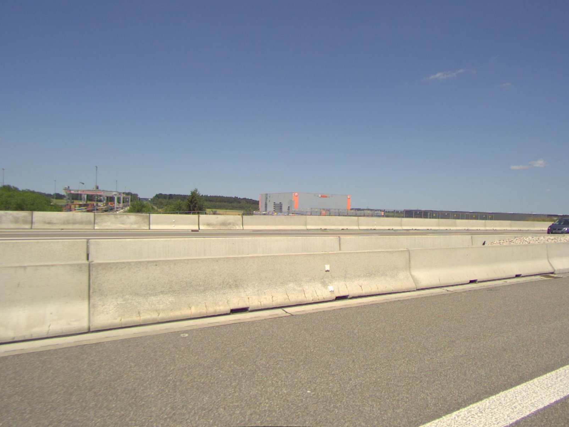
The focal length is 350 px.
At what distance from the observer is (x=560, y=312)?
19.1 ft

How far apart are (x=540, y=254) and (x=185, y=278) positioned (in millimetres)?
10530

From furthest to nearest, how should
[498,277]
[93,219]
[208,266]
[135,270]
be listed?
[93,219]
[498,277]
[208,266]
[135,270]

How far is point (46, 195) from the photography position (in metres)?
77.6

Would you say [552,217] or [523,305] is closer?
[523,305]

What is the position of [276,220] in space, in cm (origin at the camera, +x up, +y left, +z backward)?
(-53, 72, -2945)

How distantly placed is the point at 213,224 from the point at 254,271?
71.4 ft

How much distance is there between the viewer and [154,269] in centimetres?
478

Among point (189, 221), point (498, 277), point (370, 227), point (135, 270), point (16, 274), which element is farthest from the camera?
point (370, 227)

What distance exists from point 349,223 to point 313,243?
983 inches

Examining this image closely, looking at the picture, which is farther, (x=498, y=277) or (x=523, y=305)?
(x=498, y=277)

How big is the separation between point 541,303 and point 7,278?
822 cm

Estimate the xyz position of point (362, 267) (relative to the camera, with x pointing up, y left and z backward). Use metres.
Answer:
(-0.99, -1.51, -6.79)

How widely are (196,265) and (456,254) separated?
20.8 feet

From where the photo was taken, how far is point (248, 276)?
18.0 feet

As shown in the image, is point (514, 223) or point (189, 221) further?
point (514, 223)

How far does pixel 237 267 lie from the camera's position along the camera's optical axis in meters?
5.42

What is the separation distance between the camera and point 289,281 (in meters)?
5.89

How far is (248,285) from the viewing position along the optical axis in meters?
5.49

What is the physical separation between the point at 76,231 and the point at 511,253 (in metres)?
20.6

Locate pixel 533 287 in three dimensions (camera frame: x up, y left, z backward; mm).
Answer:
(-1560, -5440, -7797)

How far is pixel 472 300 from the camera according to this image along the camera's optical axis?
6.50 m

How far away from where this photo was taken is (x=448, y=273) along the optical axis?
26.5ft
